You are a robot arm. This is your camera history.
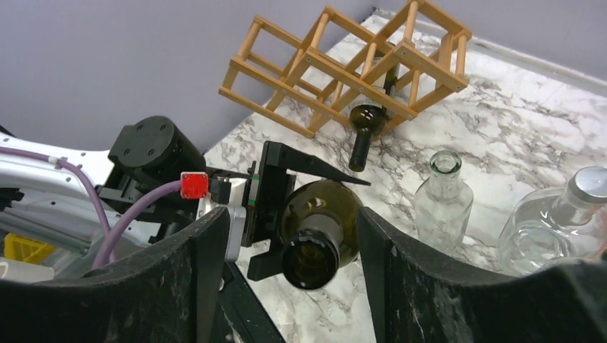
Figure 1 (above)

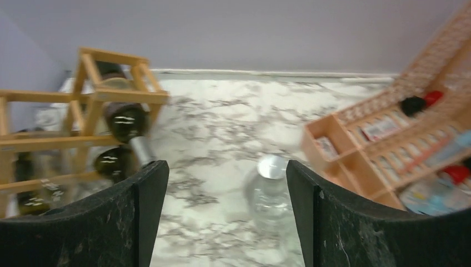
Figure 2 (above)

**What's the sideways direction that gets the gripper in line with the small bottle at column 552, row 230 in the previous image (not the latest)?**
Right.

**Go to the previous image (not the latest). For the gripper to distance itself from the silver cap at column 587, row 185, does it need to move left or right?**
Left.

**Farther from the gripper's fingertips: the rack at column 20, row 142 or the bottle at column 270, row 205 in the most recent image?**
The rack.

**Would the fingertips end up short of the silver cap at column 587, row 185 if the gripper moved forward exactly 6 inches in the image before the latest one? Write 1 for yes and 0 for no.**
0

